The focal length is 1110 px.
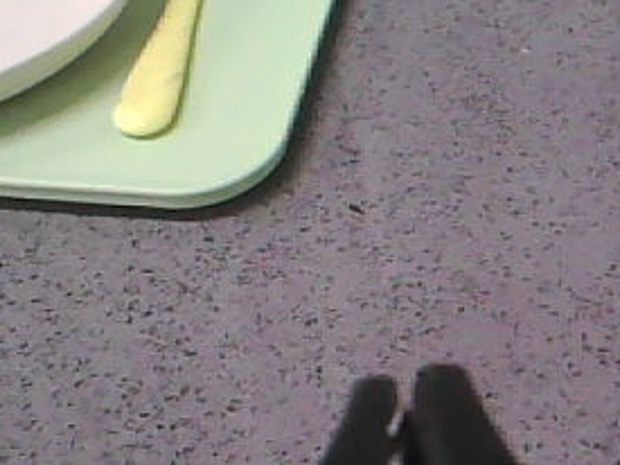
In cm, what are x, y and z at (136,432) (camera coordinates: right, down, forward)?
(-4.8, 5.5, 32.0)

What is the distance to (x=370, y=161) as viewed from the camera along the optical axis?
0.396 meters

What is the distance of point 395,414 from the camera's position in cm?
10.4

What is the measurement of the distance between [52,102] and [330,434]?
18.9 centimetres

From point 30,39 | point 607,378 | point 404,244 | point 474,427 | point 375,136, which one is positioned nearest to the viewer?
point 474,427

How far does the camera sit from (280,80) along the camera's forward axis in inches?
16.96

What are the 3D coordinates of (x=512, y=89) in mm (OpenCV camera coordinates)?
(78, -55, 420)

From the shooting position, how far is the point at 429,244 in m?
0.362

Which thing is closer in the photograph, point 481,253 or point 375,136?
point 481,253

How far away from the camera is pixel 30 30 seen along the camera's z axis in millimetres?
463

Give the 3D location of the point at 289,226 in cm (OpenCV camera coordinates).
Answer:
(-0.7, -0.2, 37.5)

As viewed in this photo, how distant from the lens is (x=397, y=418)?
0.336 feet

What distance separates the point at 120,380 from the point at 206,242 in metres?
0.059

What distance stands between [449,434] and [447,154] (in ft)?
0.994

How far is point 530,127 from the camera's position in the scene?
0.402m

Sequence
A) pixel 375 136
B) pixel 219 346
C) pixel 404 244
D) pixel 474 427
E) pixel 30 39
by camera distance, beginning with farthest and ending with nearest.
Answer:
1. pixel 30 39
2. pixel 375 136
3. pixel 404 244
4. pixel 219 346
5. pixel 474 427

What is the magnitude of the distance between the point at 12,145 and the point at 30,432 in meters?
0.128

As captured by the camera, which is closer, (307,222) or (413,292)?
(413,292)

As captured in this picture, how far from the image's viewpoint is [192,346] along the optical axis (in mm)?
340

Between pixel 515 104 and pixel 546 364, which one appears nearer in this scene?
pixel 546 364

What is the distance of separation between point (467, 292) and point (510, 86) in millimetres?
110

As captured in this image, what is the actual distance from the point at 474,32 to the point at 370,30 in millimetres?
43

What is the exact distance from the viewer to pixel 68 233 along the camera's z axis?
14.99 inches
